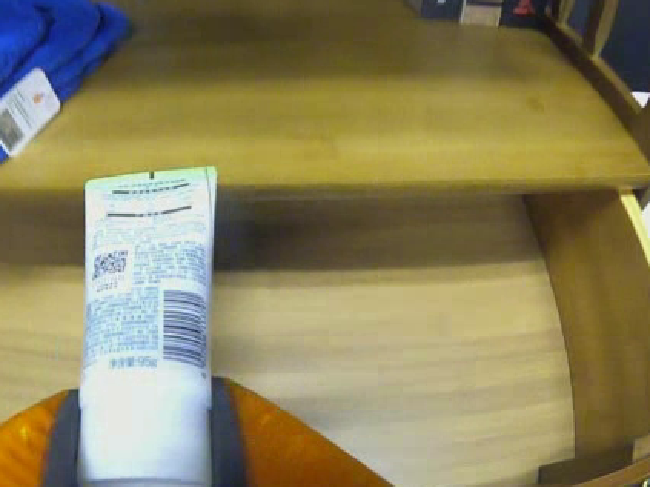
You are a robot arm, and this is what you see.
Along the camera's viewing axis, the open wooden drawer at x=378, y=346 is 335 millimeters out.
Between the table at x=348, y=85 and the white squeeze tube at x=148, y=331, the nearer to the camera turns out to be the white squeeze tube.
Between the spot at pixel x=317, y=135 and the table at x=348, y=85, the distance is 56 millimeters.
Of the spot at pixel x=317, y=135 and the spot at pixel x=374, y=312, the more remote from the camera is the spot at pixel x=374, y=312.
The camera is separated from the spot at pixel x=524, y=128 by 285 millimeters.
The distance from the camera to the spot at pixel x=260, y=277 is 353 millimeters.
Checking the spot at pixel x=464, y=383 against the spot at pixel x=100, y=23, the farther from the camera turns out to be the spot at pixel x=464, y=383.
